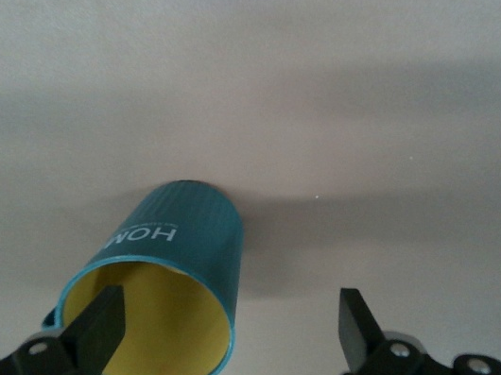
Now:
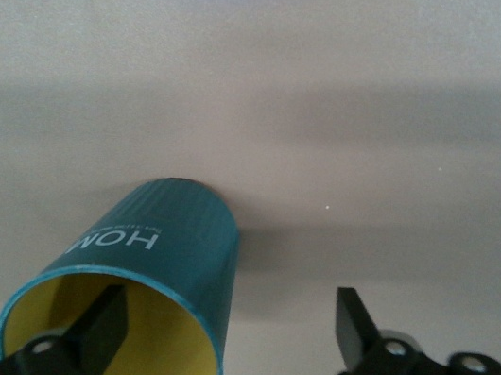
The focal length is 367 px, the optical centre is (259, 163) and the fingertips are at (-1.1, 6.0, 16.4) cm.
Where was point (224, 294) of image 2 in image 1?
[233, 274]
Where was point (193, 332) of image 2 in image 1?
[210, 304]
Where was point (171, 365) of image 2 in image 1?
[193, 335]
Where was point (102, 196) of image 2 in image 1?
[123, 199]
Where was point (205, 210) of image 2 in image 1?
[212, 206]
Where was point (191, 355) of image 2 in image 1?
[210, 324]
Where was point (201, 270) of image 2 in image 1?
[213, 255]
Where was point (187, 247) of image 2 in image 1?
[200, 237]
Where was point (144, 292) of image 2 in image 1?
[170, 275]
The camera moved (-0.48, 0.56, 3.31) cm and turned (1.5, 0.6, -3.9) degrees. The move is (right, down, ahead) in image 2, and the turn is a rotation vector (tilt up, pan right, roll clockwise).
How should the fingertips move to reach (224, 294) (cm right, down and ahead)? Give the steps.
Match in image 1: (233, 274)
Lens distortion: small, but the parallax is too slight for a reliable depth
Depth ≈ 15.7 cm
Right of the camera = (x - centre x) · depth / focal length = (224 - 259) · 15.7 / 367 = -1.5 cm
Down from the camera = (y - centre y) · depth / focal length = (294 - 163) · 15.7 / 367 = 5.6 cm
Offset = (right, down, depth) - fingertips = (-1.5, 5.6, 15.7) - (-1.1, 6.0, 16.4) = (-0.4, -0.4, -0.7) cm
Would closing now pinch that exact spot? yes
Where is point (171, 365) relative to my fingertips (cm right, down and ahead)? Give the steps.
Match in image 1: (193, 335)
Lens distortion: small
Corrected for the turn = (193, 335) rotated by (-1.5, -0.6, 3.9) degrees = (176, 342)
Shift in y = 342 - 365 = -23 px
Pixels from centre = 342 - 163 = 179 px
Depth = (focal length · move down - pixels from centre · move ahead) / shift = (367 · 0.56 - 179 · 3.31) / (-23) = (205.52 - 592.49) / (-23) = -386.97 / (-23) = 16.8 cm
Right of the camera ≈ -4.1 cm
Down from the camera ≈ 9.4 cm
Offset = (right, down, depth) - fingertips = (-4.1, 9.4, 16.8) - (-1.1, 6.0, 16.4) = (-3.0, 3.4, 0.4) cm
Would closing now pinch that exact spot? no
